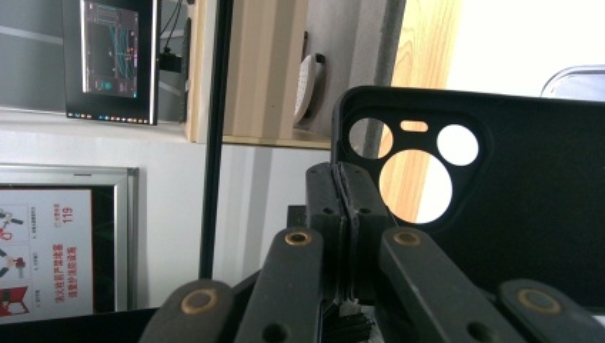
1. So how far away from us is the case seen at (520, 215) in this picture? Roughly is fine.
I'd say 12cm.
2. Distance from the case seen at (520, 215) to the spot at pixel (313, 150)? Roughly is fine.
I'd say 125cm.
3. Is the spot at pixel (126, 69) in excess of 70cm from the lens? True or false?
true
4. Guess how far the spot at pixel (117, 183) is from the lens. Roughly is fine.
107cm or so.
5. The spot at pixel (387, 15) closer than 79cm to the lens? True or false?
false
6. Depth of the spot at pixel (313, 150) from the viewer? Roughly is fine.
Close to 137cm.
